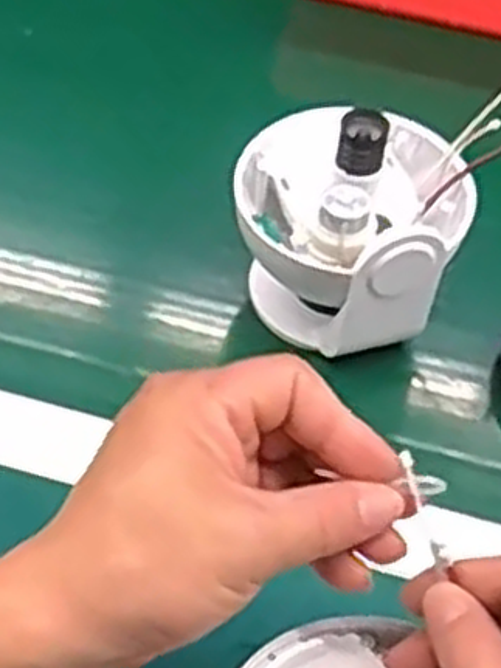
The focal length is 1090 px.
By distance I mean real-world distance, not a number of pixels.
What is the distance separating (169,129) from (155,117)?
17mm

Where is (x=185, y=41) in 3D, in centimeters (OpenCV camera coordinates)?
(-5.5, -23.6, 91.6)

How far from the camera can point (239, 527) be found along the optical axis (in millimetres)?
321

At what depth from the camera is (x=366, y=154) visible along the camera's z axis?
0.532 m

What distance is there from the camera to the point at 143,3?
0.913m

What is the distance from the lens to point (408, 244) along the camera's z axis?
512 millimetres

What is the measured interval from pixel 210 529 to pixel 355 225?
0.236m

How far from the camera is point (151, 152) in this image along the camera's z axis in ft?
3.227

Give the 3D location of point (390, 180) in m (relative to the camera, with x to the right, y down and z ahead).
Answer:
(0.069, -0.076, 0.567)

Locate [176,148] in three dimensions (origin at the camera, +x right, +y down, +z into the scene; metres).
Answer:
(-0.066, -0.159, 0.965)

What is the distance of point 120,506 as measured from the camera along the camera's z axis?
0.318 metres

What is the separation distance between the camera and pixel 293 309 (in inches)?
22.89

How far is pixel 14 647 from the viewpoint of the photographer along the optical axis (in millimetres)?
312

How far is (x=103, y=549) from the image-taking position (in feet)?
1.028
